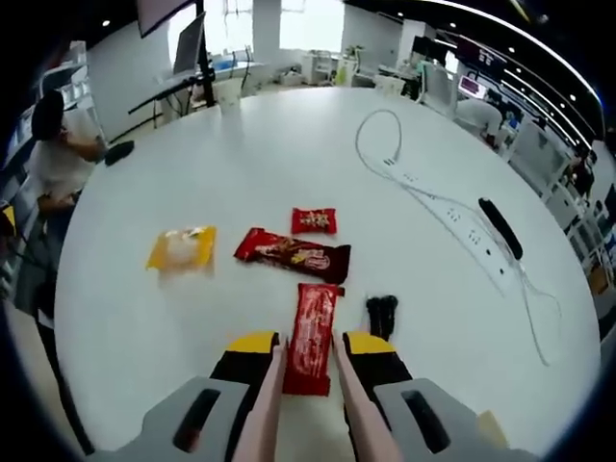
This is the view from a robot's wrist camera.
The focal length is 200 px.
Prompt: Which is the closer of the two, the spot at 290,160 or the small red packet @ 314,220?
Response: The nearer one is the small red packet @ 314,220.

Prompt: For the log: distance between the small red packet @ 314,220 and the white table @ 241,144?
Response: It's about 8.2 in.

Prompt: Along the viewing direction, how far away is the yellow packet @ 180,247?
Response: About 6.2 in from the camera.

